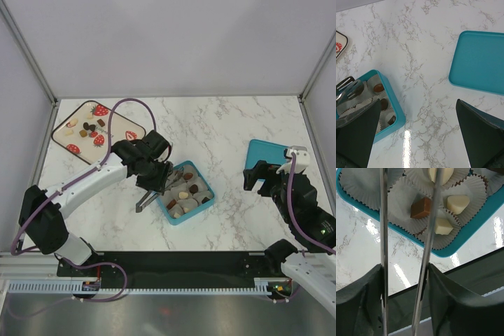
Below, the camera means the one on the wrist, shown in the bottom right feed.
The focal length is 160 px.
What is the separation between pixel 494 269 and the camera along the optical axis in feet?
1.223

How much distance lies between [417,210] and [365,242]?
0.341ft

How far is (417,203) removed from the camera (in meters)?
0.227

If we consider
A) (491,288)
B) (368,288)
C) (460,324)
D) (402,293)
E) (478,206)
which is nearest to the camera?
(460,324)

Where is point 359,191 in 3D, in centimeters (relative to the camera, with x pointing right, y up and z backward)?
(-8.0, 7.9, -20.2)

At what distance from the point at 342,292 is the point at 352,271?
22.3 centimetres

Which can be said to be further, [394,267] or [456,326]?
[394,267]

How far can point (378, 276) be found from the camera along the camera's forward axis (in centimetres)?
12.1

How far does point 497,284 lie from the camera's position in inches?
15.95

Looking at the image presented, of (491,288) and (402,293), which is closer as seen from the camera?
(402,293)

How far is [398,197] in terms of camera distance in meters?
0.228

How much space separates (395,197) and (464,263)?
0.661ft

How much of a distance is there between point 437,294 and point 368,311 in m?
0.042

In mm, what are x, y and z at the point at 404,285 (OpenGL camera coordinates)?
(-34, -71, -339)

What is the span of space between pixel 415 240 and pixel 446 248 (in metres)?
0.062

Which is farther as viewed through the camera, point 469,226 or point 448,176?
point 469,226

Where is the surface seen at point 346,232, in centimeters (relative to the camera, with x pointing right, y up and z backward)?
(-11.5, 3.1, -24.3)

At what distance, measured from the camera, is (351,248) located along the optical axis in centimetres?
26.1

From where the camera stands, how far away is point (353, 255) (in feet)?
0.883

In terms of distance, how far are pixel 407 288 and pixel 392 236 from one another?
0.431 ft

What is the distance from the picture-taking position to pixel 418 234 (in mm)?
241

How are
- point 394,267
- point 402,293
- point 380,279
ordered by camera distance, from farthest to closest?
point 402,293 > point 394,267 > point 380,279

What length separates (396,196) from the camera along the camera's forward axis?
22.7 centimetres
